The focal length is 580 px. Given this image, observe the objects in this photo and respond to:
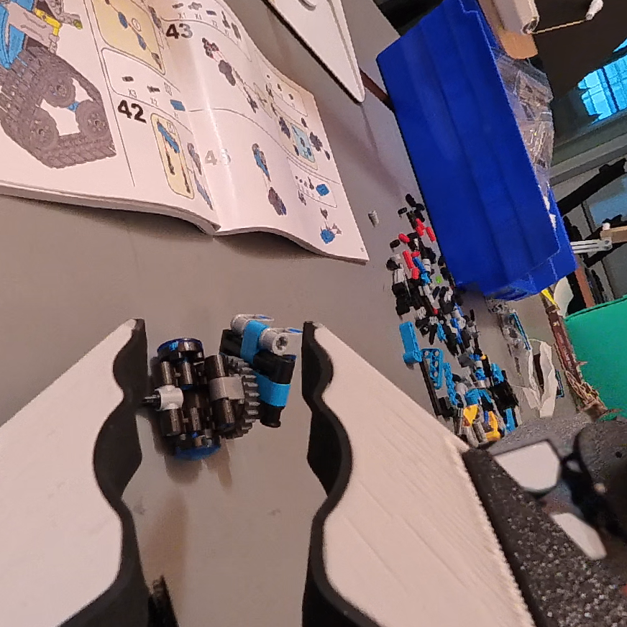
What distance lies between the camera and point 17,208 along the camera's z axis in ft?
0.55

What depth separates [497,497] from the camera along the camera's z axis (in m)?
0.09

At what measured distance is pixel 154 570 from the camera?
0.16m

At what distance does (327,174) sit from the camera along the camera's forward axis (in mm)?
410

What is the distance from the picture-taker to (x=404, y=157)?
2.088 feet

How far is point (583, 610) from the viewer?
0.07 m

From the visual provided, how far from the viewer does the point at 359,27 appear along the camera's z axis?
0.64 m

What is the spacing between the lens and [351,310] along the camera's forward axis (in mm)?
369

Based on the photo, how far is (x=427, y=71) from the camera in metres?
0.64
